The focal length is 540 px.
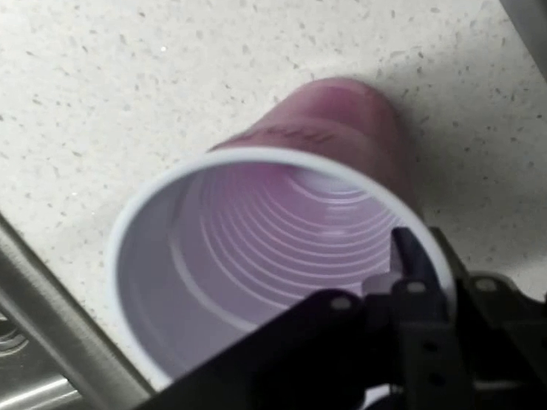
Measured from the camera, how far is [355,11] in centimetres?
21.4

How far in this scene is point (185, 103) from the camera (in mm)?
245

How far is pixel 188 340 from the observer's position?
0.169 m

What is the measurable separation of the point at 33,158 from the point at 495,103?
21.6 centimetres

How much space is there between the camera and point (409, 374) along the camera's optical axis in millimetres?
87

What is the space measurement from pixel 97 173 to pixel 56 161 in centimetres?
2.0

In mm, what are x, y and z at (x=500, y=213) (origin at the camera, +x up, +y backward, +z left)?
(-4, -242, -106)

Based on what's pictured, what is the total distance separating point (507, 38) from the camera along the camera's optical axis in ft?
0.682

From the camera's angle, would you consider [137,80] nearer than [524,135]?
No

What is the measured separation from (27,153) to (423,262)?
0.211m

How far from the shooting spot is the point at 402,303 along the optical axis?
0.377 ft

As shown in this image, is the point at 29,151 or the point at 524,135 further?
the point at 29,151

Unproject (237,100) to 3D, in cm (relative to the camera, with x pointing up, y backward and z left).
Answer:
(4.6, -24.0, 1.5)

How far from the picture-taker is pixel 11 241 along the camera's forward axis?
0.299m

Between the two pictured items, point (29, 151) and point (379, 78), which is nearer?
point (379, 78)

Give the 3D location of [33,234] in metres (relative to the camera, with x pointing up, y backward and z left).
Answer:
(-0.015, -0.293, 0.124)

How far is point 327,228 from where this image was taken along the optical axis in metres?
0.226

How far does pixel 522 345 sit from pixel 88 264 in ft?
0.818

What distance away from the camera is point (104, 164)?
267mm

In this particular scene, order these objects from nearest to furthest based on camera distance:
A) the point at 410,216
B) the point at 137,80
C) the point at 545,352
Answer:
the point at 545,352
the point at 410,216
the point at 137,80

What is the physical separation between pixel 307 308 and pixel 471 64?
14.7 centimetres

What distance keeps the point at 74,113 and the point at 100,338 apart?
0.136m

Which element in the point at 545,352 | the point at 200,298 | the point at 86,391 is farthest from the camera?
the point at 86,391
